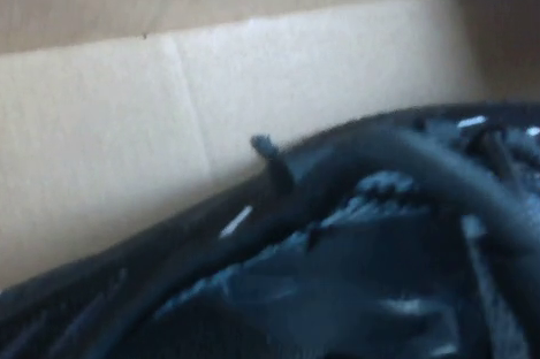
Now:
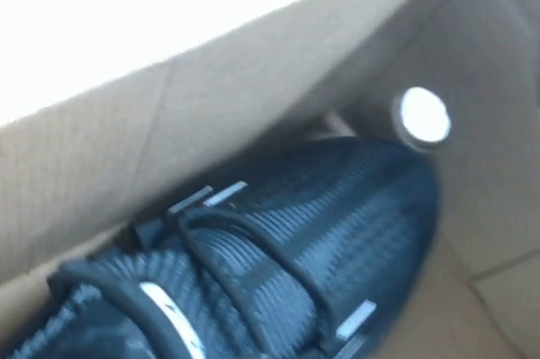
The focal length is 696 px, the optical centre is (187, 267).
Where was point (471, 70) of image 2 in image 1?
out of view
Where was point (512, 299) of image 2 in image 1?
out of view
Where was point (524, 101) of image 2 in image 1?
out of view
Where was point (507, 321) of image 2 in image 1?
out of view
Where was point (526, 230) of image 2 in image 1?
out of view
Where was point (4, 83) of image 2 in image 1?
out of view
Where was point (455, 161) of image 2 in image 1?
out of view
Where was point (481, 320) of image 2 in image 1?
out of view
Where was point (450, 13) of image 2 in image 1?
out of view
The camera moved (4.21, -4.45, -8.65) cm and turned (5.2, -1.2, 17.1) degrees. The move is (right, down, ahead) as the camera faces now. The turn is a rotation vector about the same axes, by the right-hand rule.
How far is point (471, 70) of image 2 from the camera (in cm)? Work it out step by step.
Match in image 1: out of view, so can't triangulate
Depth: about 25.2 cm
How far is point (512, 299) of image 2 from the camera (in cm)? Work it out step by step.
Match in image 1: out of view, so can't triangulate
Depth: about 29.4 cm
